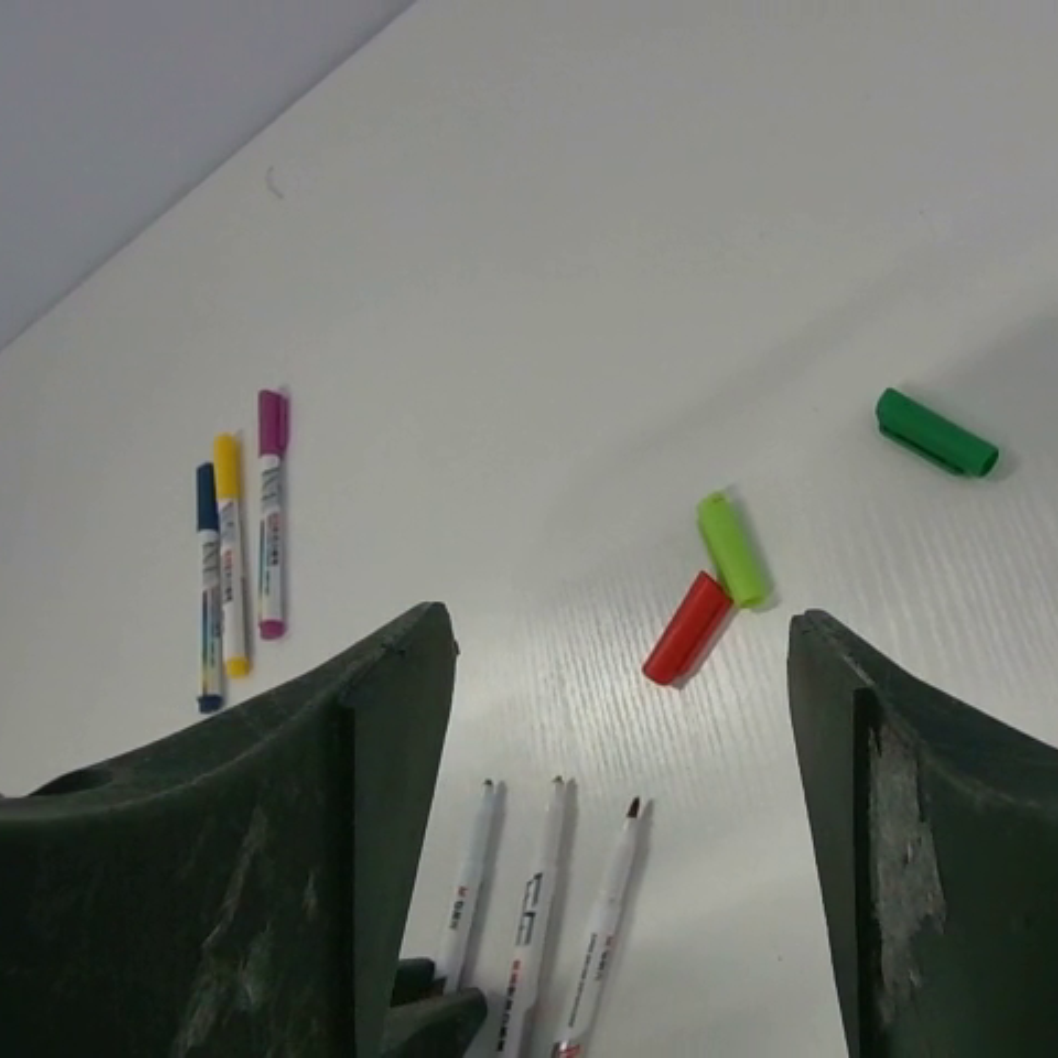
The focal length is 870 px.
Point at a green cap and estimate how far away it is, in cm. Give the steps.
Location: (962, 452)
Edge pixels: (878, 406), (991, 470)
Size in the image = √((991 - 878)² + (470 - 406)²) = 130 px
True size ≈ 4.1 cm
Depth = focal length · true size / size in the image = 870 · 4.1 / 130 = 27.4 cm
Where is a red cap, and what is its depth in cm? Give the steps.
Location: (697, 618)
Edge pixels: (660, 682), (717, 585)
Size in the image = √((717 - 660)² + (682 - 585)²) = 113 px
True size ≈ 3.9 cm
Depth = focal length · true size / size in the image = 870 · 3.9 / 113 = 30.0 cm
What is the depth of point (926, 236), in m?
0.303
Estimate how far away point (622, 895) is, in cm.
29.1
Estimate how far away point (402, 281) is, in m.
0.449
